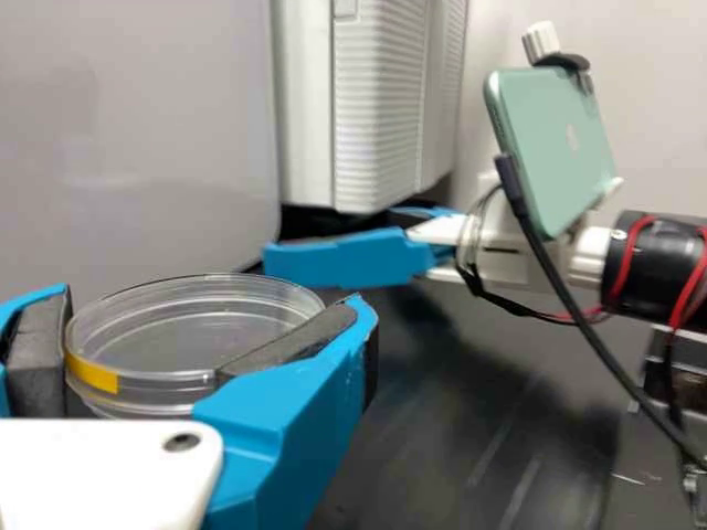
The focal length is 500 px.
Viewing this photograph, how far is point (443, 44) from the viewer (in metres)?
0.493

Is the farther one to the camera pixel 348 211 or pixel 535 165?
pixel 348 211

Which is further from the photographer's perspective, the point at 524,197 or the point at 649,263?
the point at 649,263

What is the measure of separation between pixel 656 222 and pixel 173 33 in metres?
0.274

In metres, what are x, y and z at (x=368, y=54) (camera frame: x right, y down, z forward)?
(0.013, -0.151, 0.362)

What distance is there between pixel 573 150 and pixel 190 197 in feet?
0.728

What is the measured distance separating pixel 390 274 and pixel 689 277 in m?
0.143

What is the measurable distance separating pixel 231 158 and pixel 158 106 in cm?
6.5

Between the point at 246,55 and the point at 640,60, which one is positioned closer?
the point at 246,55

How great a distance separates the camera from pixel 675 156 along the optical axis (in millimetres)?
527

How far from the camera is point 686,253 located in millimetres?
216

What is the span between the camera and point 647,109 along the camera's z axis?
52.5 centimetres

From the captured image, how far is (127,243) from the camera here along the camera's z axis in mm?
282

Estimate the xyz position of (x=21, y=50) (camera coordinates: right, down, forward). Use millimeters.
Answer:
(-144, -93, 217)

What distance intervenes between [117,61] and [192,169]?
74mm

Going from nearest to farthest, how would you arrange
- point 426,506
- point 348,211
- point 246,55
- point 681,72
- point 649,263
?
point 426,506
point 649,263
point 246,55
point 348,211
point 681,72

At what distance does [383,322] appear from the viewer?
31.1 centimetres

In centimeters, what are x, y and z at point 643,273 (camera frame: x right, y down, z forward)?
(13.1, 0.5, 22.4)

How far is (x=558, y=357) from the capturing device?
283mm

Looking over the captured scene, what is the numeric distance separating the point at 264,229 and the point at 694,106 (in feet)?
1.486

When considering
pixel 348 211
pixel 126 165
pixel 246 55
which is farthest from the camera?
pixel 348 211

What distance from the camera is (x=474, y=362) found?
274 mm

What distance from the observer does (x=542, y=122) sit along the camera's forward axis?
0.700 feet
